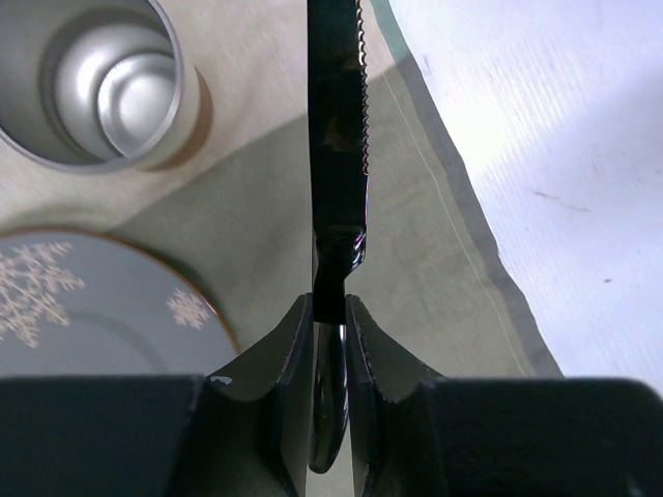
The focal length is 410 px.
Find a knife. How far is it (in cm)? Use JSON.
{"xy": [337, 57], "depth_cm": 12.1}
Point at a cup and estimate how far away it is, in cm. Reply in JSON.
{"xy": [99, 88], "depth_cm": 21.3}
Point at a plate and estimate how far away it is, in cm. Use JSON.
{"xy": [90, 305], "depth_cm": 23.2}
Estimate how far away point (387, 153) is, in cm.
23.7
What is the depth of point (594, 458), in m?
0.03
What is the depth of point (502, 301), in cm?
25.3
